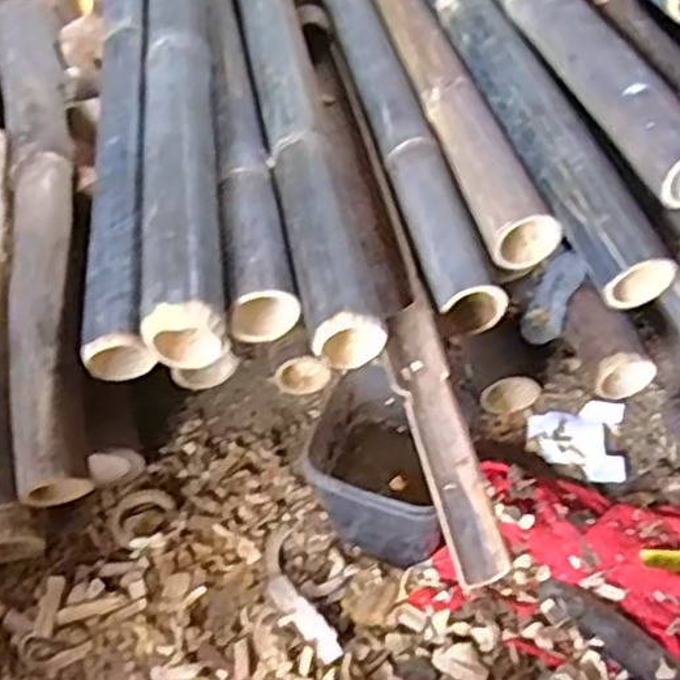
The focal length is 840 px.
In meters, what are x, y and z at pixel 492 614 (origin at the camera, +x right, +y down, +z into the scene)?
(0.117, 0.209, 0.638)

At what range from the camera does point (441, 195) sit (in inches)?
28.35

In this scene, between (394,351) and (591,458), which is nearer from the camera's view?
(394,351)

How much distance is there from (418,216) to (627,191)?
6.79 inches

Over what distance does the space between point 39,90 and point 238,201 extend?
0.275m

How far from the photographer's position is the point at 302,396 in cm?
79.3

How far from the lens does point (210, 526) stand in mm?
711

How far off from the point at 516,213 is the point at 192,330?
271 millimetres

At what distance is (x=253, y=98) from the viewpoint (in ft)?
2.660

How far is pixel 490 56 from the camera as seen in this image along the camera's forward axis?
2.530 feet

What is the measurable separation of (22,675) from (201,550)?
0.158 meters

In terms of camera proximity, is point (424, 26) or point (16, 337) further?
point (424, 26)

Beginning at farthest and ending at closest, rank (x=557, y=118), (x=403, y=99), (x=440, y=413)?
(x=403, y=99) → (x=557, y=118) → (x=440, y=413)

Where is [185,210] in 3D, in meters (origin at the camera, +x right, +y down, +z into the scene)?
(-0.121, -0.102, 0.670)

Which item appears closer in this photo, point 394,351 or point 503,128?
point 394,351

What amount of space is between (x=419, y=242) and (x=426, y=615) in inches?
11.75

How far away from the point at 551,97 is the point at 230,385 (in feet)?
1.298

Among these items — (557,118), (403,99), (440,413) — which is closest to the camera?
(440,413)

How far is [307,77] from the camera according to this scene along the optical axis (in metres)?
0.814

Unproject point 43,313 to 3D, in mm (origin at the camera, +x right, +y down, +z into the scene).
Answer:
(-243, -22, 706)

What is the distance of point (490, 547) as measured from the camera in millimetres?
526

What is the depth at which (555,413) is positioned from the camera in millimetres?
756

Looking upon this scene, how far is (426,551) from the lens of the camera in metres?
0.647
